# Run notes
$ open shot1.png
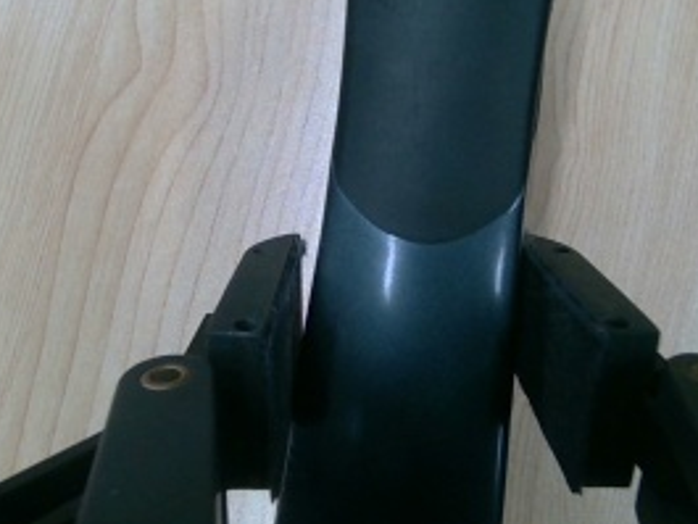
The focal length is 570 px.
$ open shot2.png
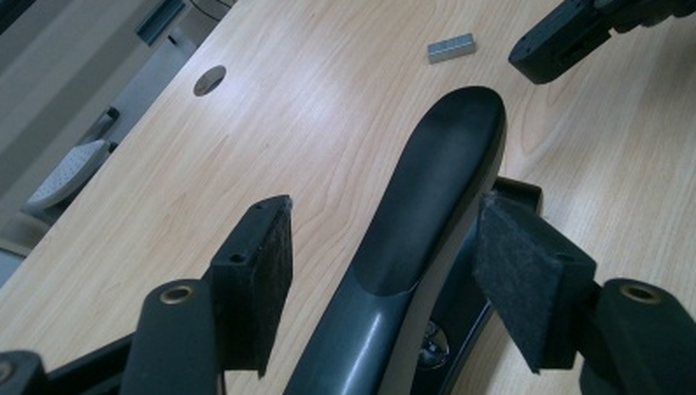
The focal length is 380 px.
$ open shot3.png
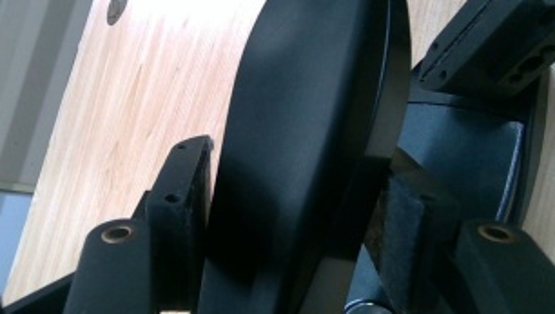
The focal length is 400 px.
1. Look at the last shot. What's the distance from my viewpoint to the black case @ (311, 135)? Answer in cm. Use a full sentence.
The black case @ (311, 135) has a depth from the camera of 6.8 cm.
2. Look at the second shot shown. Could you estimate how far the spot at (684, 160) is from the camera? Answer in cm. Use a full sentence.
Measured from the camera, the spot at (684, 160) is 19.6 cm away.
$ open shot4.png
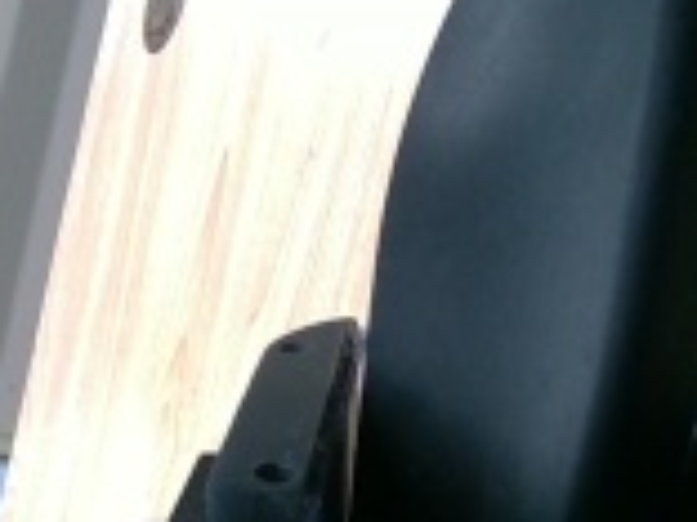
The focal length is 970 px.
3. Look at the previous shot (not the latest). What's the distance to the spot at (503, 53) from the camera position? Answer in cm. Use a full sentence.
Looking through the camera, the spot at (503, 53) is about 10.8 cm away.
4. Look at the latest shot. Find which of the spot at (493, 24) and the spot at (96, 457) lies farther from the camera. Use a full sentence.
Out of the spot at (493, 24) and the spot at (96, 457), the one further from the camera is the spot at (96, 457).
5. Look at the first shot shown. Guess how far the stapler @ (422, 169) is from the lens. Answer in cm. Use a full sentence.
The camera is separated from the stapler @ (422, 169) by 8.8 cm.
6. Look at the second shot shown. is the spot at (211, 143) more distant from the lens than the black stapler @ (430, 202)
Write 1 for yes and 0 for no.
1
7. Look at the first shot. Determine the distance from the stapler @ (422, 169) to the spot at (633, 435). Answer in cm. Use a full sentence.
Measured in 3D, the distance from the stapler @ (422, 169) to the spot at (633, 435) is 4.7 cm.
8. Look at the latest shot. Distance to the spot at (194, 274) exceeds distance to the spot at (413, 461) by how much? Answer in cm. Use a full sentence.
The distance from the camera to the spot at (194, 274) exceeds that to the spot at (413, 461) by 28.6 cm.
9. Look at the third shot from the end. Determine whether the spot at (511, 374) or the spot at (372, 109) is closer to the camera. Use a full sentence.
The spot at (511, 374) and the spot at (372, 109) differ in depth, and the closer of them is the spot at (511, 374).
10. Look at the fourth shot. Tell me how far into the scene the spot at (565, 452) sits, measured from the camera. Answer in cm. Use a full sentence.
Along the camera's viewing axis, the spot at (565, 452) is 6.6 cm out.
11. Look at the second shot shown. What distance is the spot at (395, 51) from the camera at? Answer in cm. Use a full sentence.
The spot at (395, 51) has a depth from the camera of 34.1 cm.
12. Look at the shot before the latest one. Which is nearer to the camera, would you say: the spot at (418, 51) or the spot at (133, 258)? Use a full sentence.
The nearer to the camera, of the spot at (418, 51) and the spot at (133, 258), is the spot at (133, 258).
